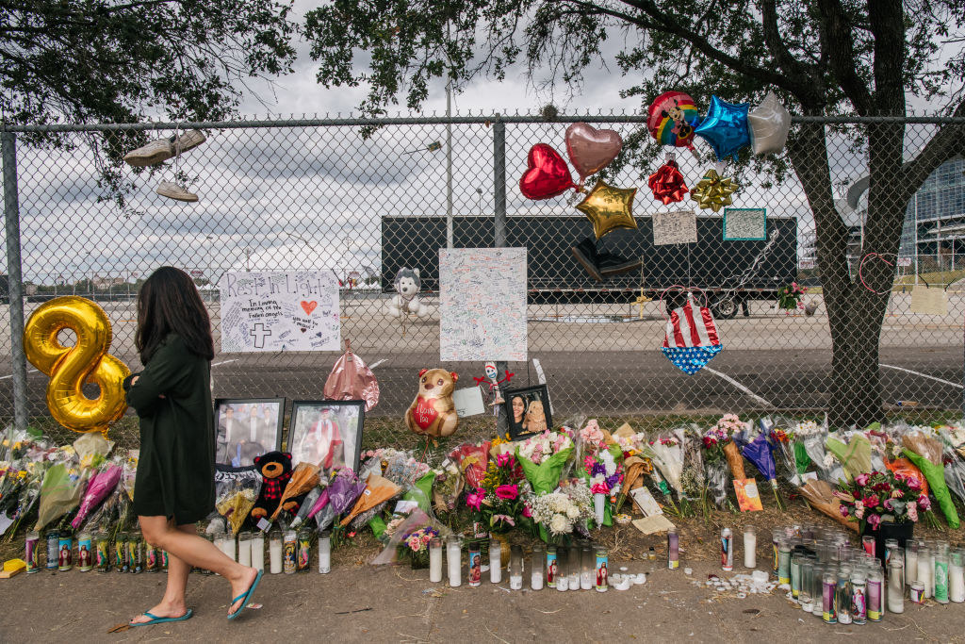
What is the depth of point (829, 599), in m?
2.58
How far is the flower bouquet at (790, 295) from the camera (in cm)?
452.7
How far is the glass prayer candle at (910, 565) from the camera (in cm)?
283.6
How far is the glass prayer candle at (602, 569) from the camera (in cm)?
289.8
